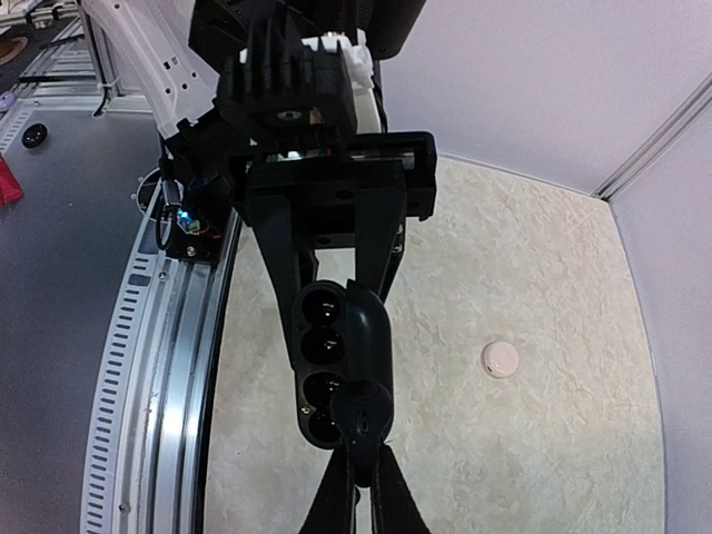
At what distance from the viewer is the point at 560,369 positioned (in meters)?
0.482

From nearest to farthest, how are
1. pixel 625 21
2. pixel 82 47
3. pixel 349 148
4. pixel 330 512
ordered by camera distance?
pixel 330 512 → pixel 349 148 → pixel 625 21 → pixel 82 47

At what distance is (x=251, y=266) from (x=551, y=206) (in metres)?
0.529

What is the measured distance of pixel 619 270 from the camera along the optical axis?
1.981ft

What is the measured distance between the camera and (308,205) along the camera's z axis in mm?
172

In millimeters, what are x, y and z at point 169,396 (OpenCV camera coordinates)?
(-204, 143, 362)

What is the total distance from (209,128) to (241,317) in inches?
8.39

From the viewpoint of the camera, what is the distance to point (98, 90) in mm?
533

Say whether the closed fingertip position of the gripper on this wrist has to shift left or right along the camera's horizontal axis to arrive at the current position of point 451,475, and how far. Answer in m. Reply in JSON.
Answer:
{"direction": "right", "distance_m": 0.108}

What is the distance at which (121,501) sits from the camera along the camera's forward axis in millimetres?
293

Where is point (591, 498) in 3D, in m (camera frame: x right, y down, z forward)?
(0.332, 0.332, 0.398)

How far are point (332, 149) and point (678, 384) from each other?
27.53 inches

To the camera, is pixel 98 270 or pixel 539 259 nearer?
pixel 98 270

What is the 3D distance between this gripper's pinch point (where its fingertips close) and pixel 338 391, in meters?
0.021

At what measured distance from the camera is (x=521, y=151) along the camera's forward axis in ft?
2.180

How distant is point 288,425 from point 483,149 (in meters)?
0.577

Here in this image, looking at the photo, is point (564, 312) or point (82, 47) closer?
point (564, 312)

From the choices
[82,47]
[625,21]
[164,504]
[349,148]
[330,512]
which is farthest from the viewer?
[82,47]

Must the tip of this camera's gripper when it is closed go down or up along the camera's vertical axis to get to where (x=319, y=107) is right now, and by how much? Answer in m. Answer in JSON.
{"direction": "up", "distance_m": 0.096}

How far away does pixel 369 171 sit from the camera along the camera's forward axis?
157 millimetres

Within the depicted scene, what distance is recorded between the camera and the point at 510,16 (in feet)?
1.392

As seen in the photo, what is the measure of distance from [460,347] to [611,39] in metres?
0.523

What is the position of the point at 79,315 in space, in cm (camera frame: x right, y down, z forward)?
(-33.5, 6.0, 37.0)

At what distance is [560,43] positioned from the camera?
449 millimetres

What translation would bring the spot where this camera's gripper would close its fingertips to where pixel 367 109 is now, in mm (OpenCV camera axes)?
(3, -120, 61)

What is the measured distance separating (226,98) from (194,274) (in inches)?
15.13

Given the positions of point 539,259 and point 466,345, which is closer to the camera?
point 466,345
